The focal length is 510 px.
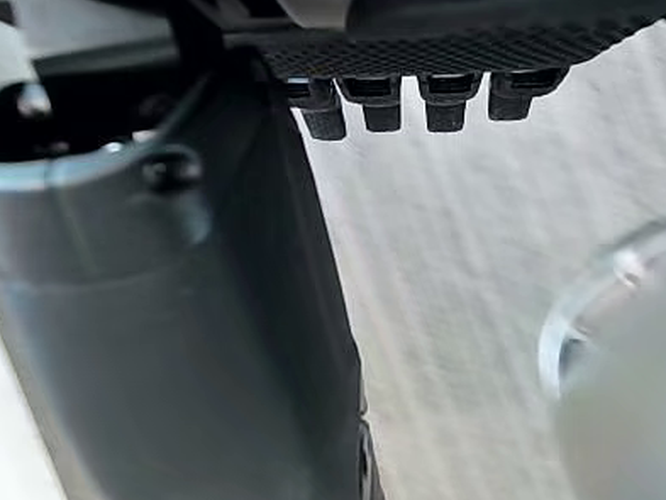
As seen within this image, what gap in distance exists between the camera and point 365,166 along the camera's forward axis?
67.9 centimetres

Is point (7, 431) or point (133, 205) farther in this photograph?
point (7, 431)

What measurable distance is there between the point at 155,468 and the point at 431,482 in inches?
29.65

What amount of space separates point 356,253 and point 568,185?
292mm

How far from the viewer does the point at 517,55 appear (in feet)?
0.235

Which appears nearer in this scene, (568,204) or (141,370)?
(141,370)

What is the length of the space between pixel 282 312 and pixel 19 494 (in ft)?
3.826

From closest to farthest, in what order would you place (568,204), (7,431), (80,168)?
(80,168), (568,204), (7,431)

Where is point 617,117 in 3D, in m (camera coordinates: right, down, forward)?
(0.319, -0.148, 0.534)

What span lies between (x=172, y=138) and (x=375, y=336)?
2.274 feet

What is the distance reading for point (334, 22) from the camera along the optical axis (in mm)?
61

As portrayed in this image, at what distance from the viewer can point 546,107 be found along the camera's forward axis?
0.564 meters

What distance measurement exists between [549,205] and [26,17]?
60.7cm

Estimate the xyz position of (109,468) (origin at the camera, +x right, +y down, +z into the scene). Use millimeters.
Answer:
(-25, 25, 65)

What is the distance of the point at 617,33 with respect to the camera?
6.2 centimetres

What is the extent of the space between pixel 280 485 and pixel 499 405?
0.662m

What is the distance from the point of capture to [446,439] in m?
0.711

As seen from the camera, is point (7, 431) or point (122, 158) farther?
point (7, 431)

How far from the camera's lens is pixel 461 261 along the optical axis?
0.648 m

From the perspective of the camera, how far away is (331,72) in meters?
0.080

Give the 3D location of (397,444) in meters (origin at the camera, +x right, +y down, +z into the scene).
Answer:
(0.094, 0.280, 0.746)

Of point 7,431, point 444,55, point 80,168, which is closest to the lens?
point 80,168

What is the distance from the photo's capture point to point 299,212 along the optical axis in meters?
0.066
